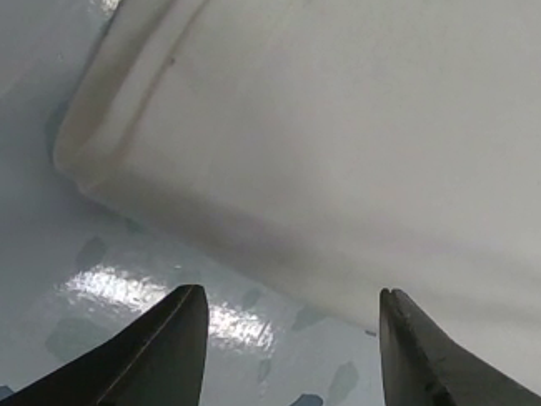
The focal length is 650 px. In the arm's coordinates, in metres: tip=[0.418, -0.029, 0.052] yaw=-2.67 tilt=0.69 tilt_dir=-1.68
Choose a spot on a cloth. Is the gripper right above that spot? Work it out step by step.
Cloth: at (343, 87)
Where the gripper would land: (235, 241)
Gap right in the image: about 0.033 m
Gap up in the image: about 0.043 m
Image right, in the arm's axes = (cos(yaw), sin(yaw)) = (cos(-2.67), sin(-2.67)) = (-0.891, -0.454)
Image up, in the arm's axes = (-sin(yaw), cos(yaw)) = (0.454, -0.891)
Move = gap right * image right + gap up * image up = 0.033 * (-0.891, -0.454) + 0.043 * (0.454, -0.891) = (-0.010, -0.053) m
Goal = tip + move = (0.418, -0.029) + (-0.010, -0.053) = (0.408, -0.082) m
Length of the move = sqrt((-0.010)^2 + (-0.053)^2) = 0.054 m
Lined up (within 0.02 m)? 0.054 >= 0.02, so no
